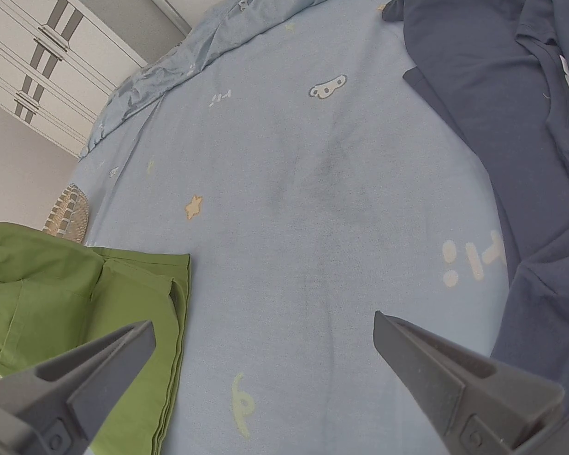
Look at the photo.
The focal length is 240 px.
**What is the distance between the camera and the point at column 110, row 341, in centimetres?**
6.5

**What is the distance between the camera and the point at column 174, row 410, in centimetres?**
19.5

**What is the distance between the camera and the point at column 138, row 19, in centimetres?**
93.8

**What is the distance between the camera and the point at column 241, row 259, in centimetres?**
23.5

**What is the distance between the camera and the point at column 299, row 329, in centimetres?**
18.2

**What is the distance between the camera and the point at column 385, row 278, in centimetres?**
16.8

